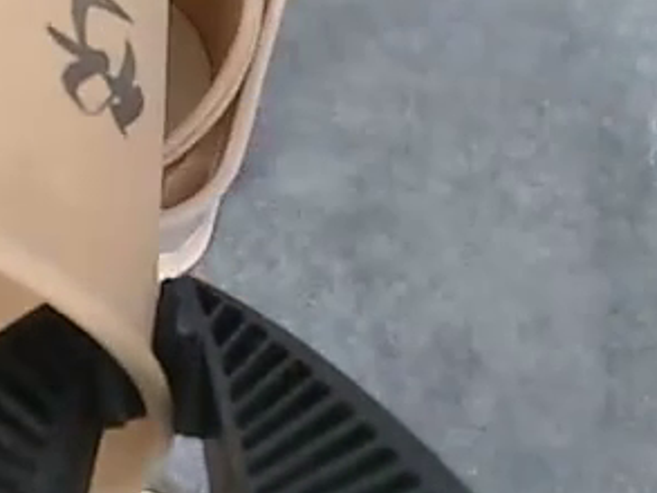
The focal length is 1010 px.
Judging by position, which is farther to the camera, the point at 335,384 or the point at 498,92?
the point at 498,92

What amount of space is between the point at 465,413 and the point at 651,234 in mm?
89

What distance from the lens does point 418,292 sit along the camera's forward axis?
344 mm

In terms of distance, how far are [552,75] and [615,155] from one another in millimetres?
35

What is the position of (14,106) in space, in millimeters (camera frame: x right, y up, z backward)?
(-33, 14, -102)

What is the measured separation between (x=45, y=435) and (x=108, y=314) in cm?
1.3

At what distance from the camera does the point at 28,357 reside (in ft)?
0.360

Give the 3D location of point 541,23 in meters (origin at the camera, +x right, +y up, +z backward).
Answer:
(0.076, 0.080, -0.362)

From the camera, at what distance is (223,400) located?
107 mm

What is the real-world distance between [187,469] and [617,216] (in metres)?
0.167

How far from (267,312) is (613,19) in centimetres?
16.2

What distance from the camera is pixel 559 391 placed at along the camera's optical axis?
34.6 cm

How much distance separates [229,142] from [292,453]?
3.28 inches

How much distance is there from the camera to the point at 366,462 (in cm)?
10.0

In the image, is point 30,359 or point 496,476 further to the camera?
point 496,476

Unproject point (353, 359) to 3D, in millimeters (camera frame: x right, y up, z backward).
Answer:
(8, -37, -338)

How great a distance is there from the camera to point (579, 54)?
0.363m

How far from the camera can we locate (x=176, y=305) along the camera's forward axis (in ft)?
0.405

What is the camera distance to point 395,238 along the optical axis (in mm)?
345

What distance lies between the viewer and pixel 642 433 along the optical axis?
348 millimetres

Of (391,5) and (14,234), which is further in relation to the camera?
(391,5)
